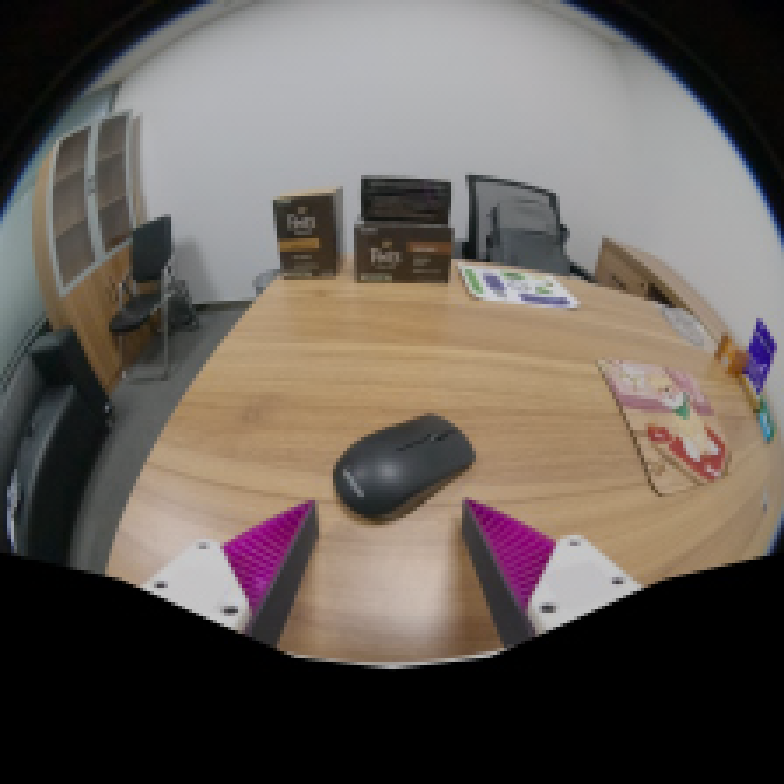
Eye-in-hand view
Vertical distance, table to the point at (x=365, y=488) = 2.6 cm
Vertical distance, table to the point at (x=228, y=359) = 0.0 cm
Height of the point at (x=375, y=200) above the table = 13.1 cm
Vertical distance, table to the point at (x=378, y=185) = 15.5 cm
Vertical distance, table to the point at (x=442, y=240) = 7.4 cm
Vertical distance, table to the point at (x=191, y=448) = 0.0 cm
